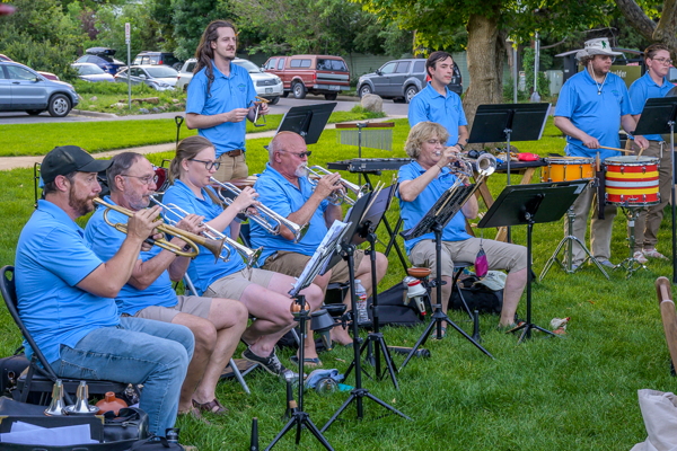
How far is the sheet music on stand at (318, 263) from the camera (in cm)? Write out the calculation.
Opposite edges: (343, 221), (294, 296)
Physical span ≈ 42.4 cm
Apparent span = √((343 - 294)² + (296 - 221)²) = 90 px
Focal length ≈ 800 px
Distance from the camera = focal length · physical span / apparent span = 800 · 42.4 / 90 = 376.9 cm
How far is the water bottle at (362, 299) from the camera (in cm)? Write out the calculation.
Opposite edges: (359, 279), (363, 323)
Physical span ≈ 31.3 cm
Apparent span = √((363 - 359)² + (323 - 279)²) = 44 px
Distance from the camera = focal length · physical span / apparent span = 800 · 31.3 / 44 = 569.1 cm
